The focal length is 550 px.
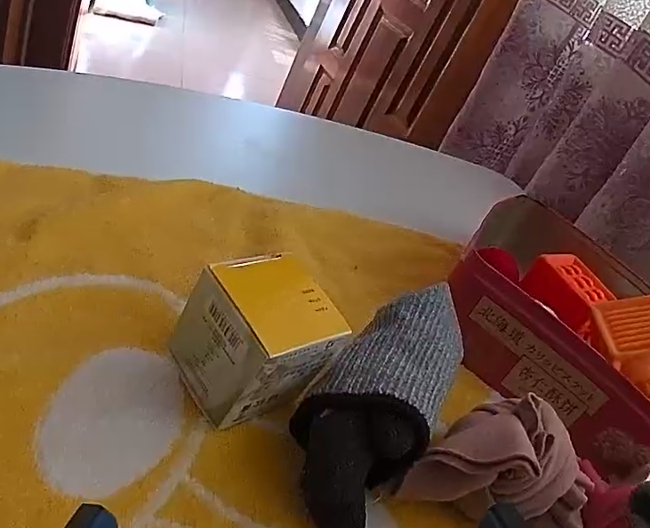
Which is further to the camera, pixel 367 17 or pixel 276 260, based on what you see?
pixel 367 17

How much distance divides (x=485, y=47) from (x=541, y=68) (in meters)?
0.26

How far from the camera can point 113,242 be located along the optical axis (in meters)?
0.28

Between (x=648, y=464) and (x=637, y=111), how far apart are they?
17.19 inches

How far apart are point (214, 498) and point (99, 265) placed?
0.444 ft

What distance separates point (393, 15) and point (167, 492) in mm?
1285

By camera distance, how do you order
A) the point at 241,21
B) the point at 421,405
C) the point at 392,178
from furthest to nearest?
the point at 241,21 > the point at 392,178 > the point at 421,405

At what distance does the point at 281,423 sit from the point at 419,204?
289mm

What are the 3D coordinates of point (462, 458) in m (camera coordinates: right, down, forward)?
(0.053, 0.071, 0.190)

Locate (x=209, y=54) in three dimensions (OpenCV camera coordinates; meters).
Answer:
(-0.578, -1.110, 2.658)

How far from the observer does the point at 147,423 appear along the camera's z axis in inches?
7.80

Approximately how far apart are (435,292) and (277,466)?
10.4 centimetres

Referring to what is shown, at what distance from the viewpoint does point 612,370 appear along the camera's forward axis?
261 millimetres

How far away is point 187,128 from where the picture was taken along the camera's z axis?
42.3 centimetres

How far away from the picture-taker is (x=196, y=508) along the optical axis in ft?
0.58

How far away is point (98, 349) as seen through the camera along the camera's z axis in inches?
8.55

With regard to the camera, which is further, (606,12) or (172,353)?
(606,12)

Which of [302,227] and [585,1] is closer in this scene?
[302,227]

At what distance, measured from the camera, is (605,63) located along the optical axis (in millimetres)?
567

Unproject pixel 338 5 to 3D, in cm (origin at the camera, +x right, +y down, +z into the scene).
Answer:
(4.7, -77.9, 150.5)

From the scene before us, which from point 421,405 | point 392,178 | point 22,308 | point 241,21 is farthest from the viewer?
point 241,21

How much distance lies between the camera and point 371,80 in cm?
130.5

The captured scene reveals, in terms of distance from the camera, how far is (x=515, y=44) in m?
0.74
